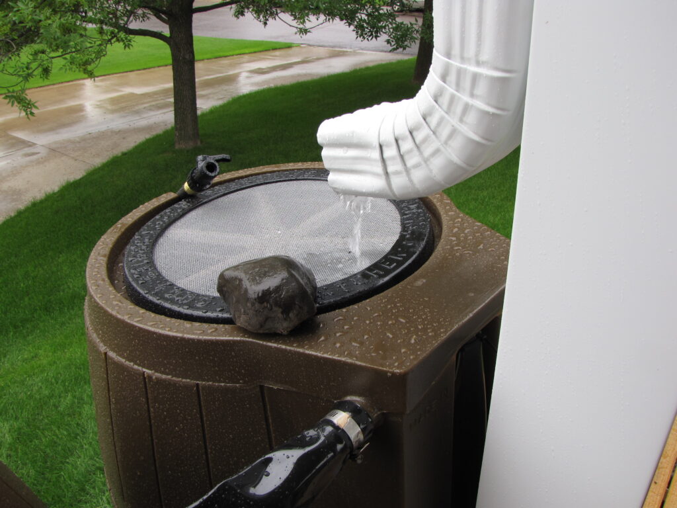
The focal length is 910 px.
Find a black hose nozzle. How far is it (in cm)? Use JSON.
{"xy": [201, 174], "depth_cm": 136.5}
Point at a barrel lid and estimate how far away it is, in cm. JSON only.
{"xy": [266, 231], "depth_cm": 129.6}
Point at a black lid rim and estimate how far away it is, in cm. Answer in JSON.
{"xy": [329, 294], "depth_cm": 109.3}
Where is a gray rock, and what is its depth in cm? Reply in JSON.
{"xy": [269, 294], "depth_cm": 99.8}
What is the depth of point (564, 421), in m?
0.929
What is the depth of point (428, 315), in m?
1.035
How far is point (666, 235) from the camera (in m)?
0.847
